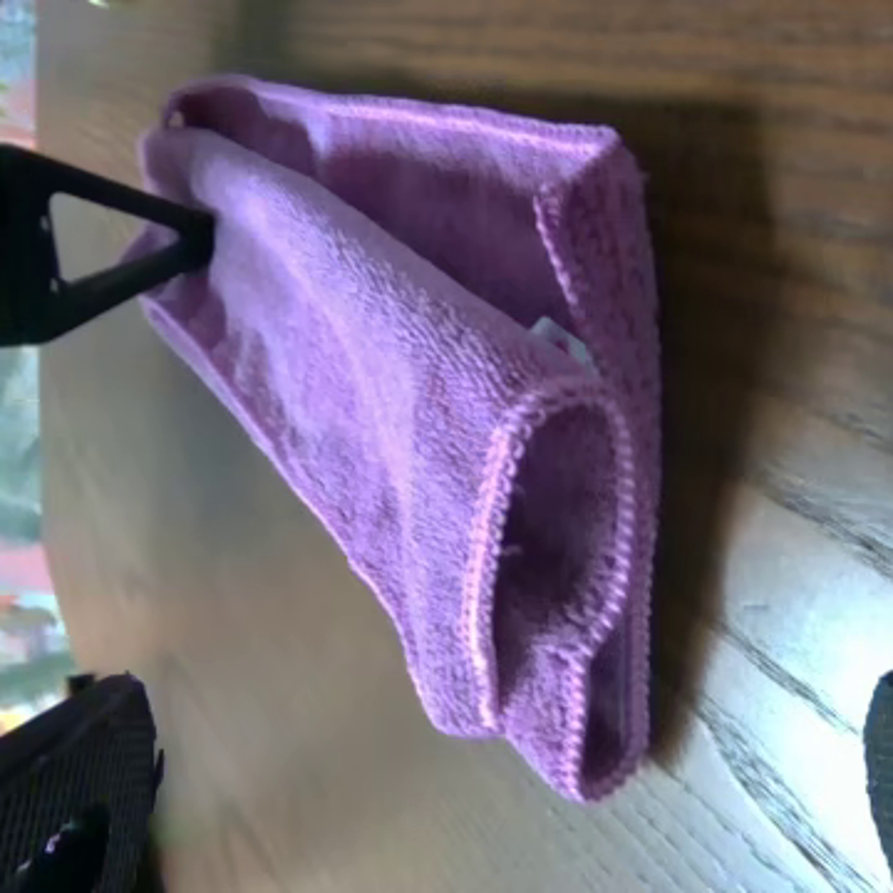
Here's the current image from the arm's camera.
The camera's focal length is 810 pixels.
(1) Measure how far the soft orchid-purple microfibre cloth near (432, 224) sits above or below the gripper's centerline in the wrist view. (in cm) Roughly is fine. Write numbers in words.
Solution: up four centimetres
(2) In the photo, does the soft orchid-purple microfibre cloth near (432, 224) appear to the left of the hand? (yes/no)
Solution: yes
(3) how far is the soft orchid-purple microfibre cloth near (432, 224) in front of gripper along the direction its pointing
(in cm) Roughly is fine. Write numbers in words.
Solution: twelve centimetres
